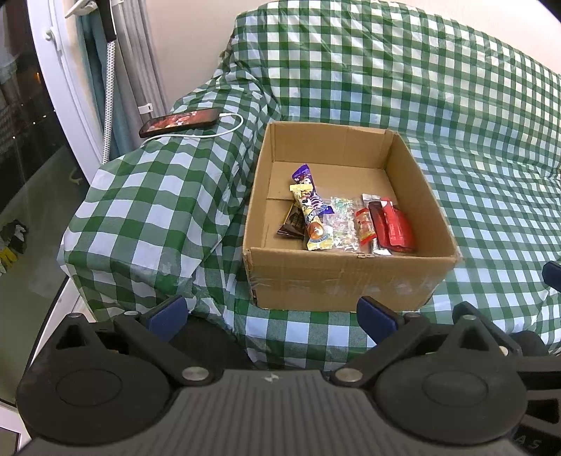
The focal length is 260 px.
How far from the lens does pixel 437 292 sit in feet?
1.22

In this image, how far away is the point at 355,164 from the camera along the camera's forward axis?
55.8 cm

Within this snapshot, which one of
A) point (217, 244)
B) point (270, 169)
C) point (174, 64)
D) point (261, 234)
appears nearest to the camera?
point (217, 244)

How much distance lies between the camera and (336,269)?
0.978 ft

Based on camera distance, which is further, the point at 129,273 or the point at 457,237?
the point at 457,237

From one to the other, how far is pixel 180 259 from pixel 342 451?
11.55 inches

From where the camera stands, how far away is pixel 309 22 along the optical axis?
54.0 centimetres

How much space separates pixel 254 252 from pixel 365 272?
0.438ft

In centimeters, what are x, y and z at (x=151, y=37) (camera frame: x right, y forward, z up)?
(-48.3, 72.1, 78.0)

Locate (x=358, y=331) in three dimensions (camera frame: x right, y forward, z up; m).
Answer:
(0.123, 0.348, -0.141)

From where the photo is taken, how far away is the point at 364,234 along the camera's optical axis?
1.335 ft

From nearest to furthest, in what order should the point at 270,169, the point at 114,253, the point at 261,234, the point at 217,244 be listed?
the point at 114,253
the point at 217,244
the point at 261,234
the point at 270,169

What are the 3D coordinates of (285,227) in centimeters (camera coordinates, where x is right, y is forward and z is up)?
(1.9, 41.8, 1.1)

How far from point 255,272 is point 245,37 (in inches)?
25.81

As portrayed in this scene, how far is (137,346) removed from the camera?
69mm

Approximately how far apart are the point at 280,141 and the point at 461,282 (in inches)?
18.19

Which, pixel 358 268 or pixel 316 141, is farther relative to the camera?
pixel 316 141

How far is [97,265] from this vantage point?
0.26 m

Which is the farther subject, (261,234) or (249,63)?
(249,63)

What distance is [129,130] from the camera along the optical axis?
745 millimetres

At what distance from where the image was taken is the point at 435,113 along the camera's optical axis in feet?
2.01

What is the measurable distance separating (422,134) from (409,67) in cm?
21.1

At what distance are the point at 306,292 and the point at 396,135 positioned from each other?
385 mm
